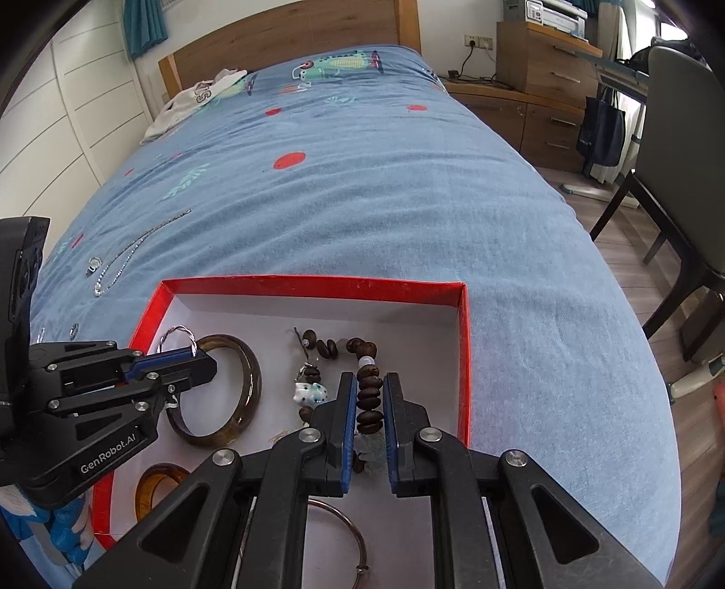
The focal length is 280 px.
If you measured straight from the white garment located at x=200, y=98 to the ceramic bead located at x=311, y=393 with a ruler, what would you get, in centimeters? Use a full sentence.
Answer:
The estimated distance from the ceramic bead located at x=311, y=393 to the white garment located at x=200, y=98 is 145.8 centimeters.
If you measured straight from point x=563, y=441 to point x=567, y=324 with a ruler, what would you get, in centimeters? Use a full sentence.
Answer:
The estimated distance from point x=567, y=324 to point x=563, y=441 is 7.5 centimeters.
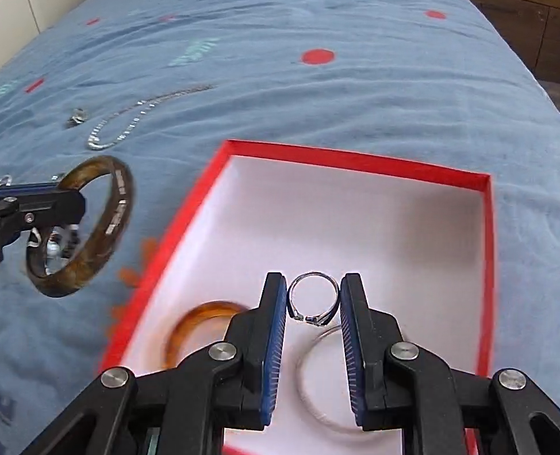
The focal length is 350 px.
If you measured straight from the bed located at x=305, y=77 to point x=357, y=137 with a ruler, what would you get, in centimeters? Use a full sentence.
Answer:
The estimated distance from point x=357, y=137 to the bed located at x=305, y=77 is 13.5 centimeters.
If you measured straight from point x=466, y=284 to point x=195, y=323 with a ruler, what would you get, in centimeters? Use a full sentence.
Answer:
The estimated distance from point x=195, y=323 to point x=466, y=284 is 17.9 centimeters.
